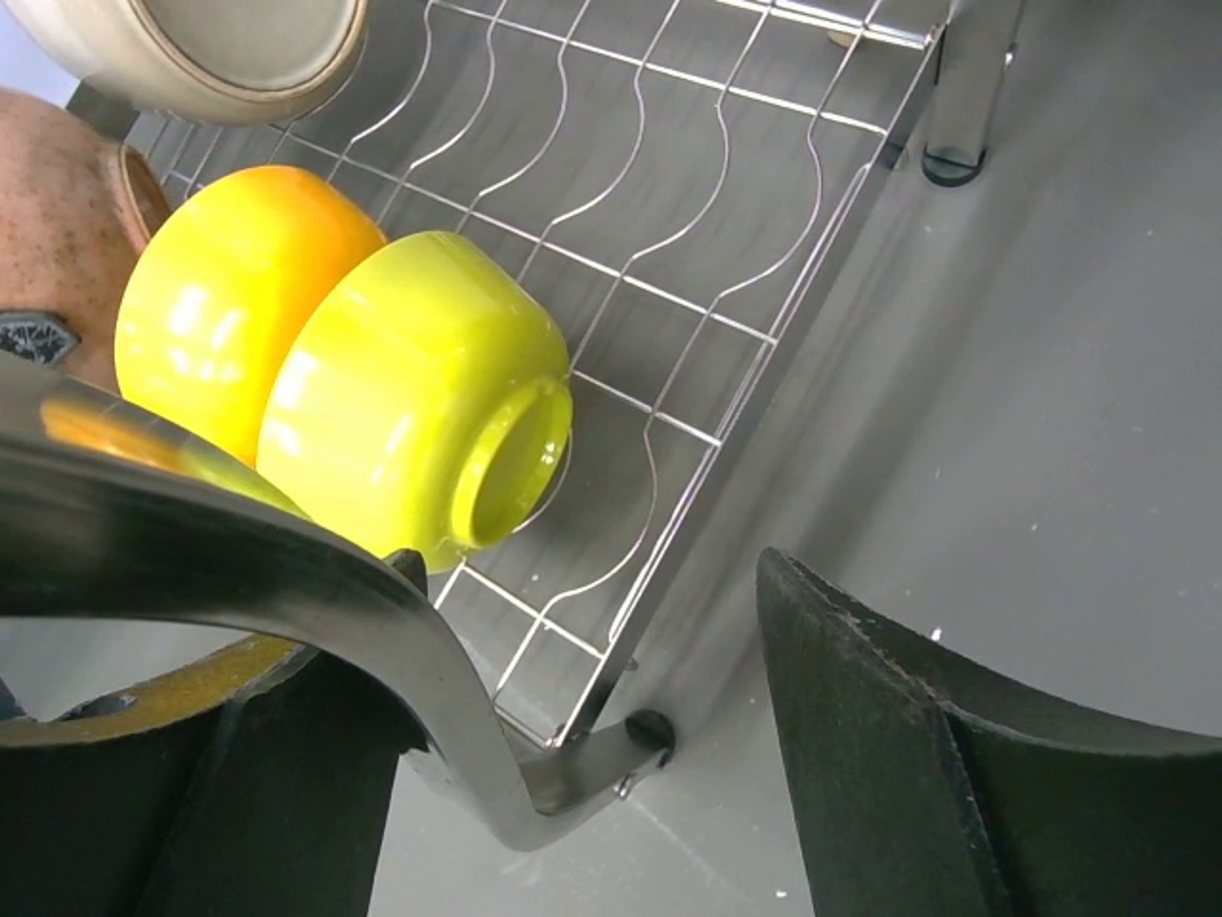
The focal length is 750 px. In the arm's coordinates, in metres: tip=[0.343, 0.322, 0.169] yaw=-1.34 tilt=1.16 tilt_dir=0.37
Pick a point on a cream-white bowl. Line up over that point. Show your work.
Cream-white bowl: at (214, 62)
Where the gripper would land: (709, 617)
Gap right in the picture ≈ -0.155 m
Gap up in the picture ≈ 0.192 m
Picture right, in the arm's axes = (cos(yaw), sin(yaw)) = (cos(-1.34), sin(-1.34)) = (0.229, -0.973)
Picture up, in the arm's axes = (-sin(yaw), cos(yaw)) = (0.973, 0.229)
Move = gap right × picture right + gap up × picture up = -0.155 × (0.229, -0.973) + 0.192 × (0.973, 0.229) = (0.151, 0.195) m
Goal = tip + move = (0.343, 0.322) + (0.151, 0.195) = (0.494, 0.517) m
Distance to move = √(0.151² + 0.195²) = 0.247 m
Lined up before the move (within 0.02 m)? 0.247 ≥ 0.02, so no
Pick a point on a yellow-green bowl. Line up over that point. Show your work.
Yellow-green bowl: at (417, 419)
Where the gripper would land: (709, 617)
Gap right in the picture ≈ -0.051 m
Gap up in the picture ≈ 0.041 m
Picture right, in the arm's axes = (cos(yaw), sin(yaw)) = (cos(-1.34), sin(-1.34)) = (0.229, -0.973)
Picture up, in the arm's axes = (-sin(yaw), cos(yaw)) = (0.973, 0.229)
Move = gap right × picture right + gap up × picture up = -0.051 × (0.229, -0.973) + 0.041 × (0.973, 0.229) = (0.028, 0.059) m
Goal = tip + move = (0.343, 0.322) + (0.028, 0.059) = (0.371, 0.381) m
Distance to move = √(0.028² + 0.059²) = 0.065 m
Lined up before the move (within 0.02 m)? 0.065 ≥ 0.02, so no
